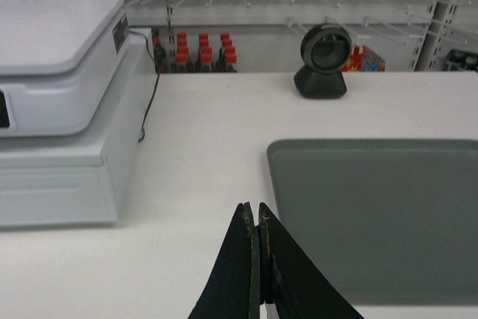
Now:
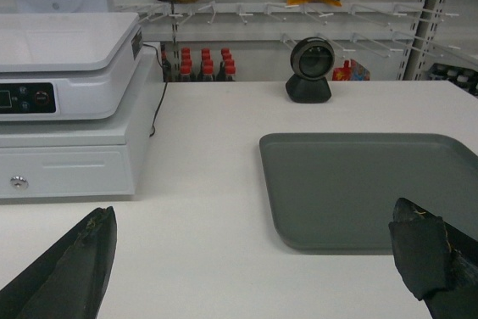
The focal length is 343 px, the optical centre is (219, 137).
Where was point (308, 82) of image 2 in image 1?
[320, 75]
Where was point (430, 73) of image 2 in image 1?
[446, 60]
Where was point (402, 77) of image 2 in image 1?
[416, 64]
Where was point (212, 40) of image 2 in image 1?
[210, 24]
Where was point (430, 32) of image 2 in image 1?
[448, 15]
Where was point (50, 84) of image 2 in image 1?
[0, 92]
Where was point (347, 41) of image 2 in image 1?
[359, 26]
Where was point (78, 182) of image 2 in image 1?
[46, 209]
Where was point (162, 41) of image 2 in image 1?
[155, 26]
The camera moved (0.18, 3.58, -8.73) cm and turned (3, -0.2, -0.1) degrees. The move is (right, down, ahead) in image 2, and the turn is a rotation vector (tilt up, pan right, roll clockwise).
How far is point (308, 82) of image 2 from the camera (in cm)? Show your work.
Same point in image 1: (320, 75)
Lens distortion: small
With the camera's turn undone = (320, 75) rotated by (-3, 0.2, 0.1) degrees = (321, 94)
Disparity in x = 321 - 308 = 13 px
Pixels from centre = 321 - 219 = 102 px
Depth = (focal length × move right - pixels from centre × move ahead) / disparity = (343 × 0.18 - 102 × (-8.73)) / 13 = (61.74 - (-890.46)) / 13 = 952.2 / 13 = 73.2 cm
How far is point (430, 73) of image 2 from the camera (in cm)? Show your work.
Same point in image 1: (446, 60)
Lens distortion: small
With the camera's turn undone = (446, 60) rotated by (-3, 0.2, 0.1) degrees = (446, 79)
Disparity in x = 446 - 430 = 16 px
Pixels from centre = 446 - 219 = 227 px
Depth = (focal length × move right - pixels from centre × move ahead) / disparity = (343 × 0.18 - 227 × (-8.73)) / 16 = (61.74 - (-1981.71)) / 16 = 2043.45 / 16 = 127.7 cm
